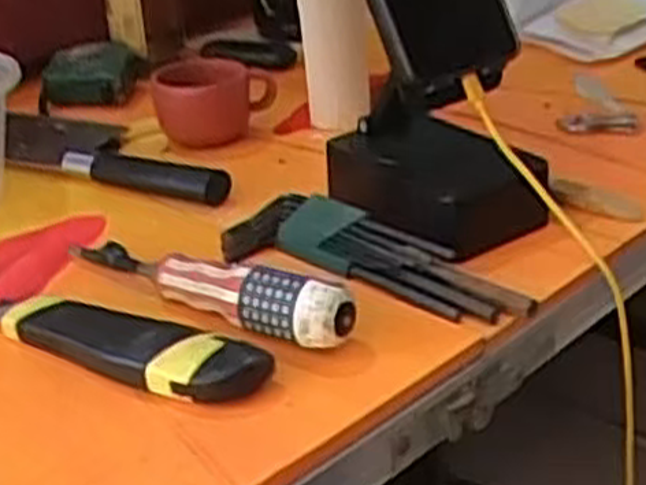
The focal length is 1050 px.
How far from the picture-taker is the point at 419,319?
0.507 metres

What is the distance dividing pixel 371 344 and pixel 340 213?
10.3 centimetres

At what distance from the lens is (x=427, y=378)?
46.3 centimetres

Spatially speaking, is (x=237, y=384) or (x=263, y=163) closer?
(x=237, y=384)

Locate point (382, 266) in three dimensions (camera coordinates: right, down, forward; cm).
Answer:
(3.0, 1.2, 53.8)

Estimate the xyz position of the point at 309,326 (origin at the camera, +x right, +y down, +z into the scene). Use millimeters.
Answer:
(-6, 37, 463)

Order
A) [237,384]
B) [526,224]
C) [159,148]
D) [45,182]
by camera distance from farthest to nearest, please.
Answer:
[159,148]
[45,182]
[526,224]
[237,384]

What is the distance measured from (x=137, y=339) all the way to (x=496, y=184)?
19.6cm

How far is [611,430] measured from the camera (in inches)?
48.80

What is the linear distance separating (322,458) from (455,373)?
0.275 feet

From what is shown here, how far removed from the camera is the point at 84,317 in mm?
505

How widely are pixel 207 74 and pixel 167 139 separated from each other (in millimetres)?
53

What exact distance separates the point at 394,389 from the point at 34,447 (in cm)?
15.2

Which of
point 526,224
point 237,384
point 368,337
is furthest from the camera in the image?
point 526,224

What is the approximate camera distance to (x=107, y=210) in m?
0.652

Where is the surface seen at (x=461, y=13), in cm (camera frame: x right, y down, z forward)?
(7.8, -12.8, 58.9)

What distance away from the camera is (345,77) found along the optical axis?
0.822 meters

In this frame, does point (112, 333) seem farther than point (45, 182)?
No

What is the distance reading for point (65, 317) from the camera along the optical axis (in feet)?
1.655

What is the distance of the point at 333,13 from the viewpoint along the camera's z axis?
736 mm

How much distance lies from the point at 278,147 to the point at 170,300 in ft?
0.719

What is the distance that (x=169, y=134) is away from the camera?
733 millimetres

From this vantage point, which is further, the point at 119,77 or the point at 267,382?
the point at 119,77
